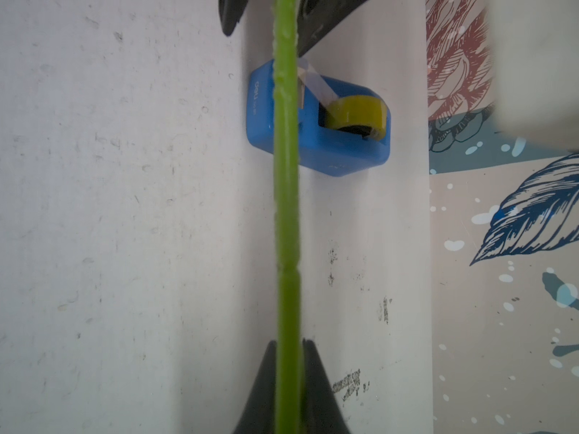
camera distance: the spot at pixel <75, 337> less than the tape seen at <357, 112>? (yes/no)
Answer:
yes
camera distance: the spot at pixel <344, 306> less than the spot at pixel <155, 347>? (yes/no)
Answer:
no
camera distance: the spot at pixel <480, 88> less than the blue dispenser seen at <321, 150>? (yes/no)
Answer:
no
camera distance: the spot at pixel <431, 272> less than the spot at pixel <198, 393>? (yes/no)
Answer:
no
how far is the spot at pixel <198, 393> from the tape seen at <357, 112> in real life
Answer in cm. Digits only.
Answer:
19.8
